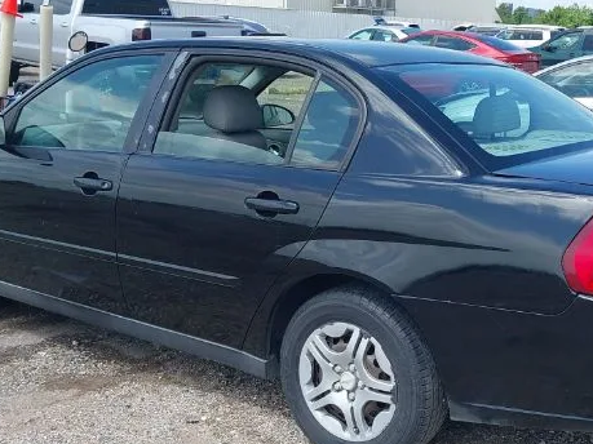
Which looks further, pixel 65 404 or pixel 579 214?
pixel 65 404

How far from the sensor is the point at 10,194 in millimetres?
4878

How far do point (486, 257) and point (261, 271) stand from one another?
97 cm

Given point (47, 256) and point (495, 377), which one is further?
point (47, 256)

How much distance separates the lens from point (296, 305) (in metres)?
3.87

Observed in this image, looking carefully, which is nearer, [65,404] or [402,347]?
[402,347]

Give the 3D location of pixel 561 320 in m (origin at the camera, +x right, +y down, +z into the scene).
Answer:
(0.86, 0.32, 3.11)

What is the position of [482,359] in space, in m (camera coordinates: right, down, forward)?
(0.63, 0.47, 3.29)

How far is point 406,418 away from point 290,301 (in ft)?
2.26

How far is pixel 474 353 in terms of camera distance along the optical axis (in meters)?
3.30

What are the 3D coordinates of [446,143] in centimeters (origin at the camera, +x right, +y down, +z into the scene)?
(54, -28, 353)

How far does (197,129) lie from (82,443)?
138cm

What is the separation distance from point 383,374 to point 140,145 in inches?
61.8

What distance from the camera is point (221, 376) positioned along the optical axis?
4683 millimetres

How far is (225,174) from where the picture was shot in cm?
400

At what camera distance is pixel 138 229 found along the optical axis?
4.28 meters

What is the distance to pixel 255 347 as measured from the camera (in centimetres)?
397

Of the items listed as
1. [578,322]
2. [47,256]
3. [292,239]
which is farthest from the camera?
[47,256]

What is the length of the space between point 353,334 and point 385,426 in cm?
36

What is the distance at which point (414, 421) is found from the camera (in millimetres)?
3459

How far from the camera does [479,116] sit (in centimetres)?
383

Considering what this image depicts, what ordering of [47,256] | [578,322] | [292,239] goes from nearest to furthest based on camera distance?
1. [578,322]
2. [292,239]
3. [47,256]

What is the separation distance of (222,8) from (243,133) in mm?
34152
